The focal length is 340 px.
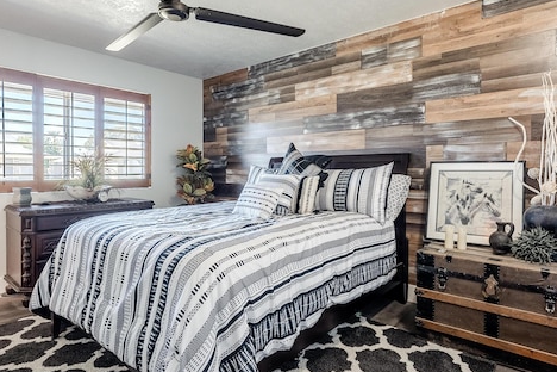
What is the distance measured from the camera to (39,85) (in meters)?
3.58

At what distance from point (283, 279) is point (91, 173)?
2.84 metres

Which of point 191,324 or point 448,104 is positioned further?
point 448,104

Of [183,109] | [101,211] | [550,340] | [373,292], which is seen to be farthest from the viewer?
[183,109]

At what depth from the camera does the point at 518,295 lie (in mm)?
2057

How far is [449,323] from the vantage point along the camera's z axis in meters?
2.31

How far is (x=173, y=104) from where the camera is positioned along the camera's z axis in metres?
4.80

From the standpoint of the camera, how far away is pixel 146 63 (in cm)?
437

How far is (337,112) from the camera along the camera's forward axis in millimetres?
3713

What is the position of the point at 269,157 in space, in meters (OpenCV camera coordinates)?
(-0.12, -0.36, 4.37)

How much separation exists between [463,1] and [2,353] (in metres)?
4.28

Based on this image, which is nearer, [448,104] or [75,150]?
[448,104]

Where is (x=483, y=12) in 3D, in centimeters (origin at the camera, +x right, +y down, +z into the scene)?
(169, -143, 276)

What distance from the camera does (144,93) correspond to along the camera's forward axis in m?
4.48

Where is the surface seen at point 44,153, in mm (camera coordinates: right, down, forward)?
(-2498, -353, 3629)

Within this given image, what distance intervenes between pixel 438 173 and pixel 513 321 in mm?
1278

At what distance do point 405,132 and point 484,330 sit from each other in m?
1.77

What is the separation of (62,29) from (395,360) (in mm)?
4034

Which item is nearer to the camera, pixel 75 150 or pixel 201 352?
pixel 201 352

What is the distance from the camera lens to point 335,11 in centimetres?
296

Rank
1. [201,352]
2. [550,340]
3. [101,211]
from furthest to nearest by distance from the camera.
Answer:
[101,211] → [550,340] → [201,352]

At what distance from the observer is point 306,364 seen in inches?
82.7

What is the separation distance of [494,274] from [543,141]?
1.11m
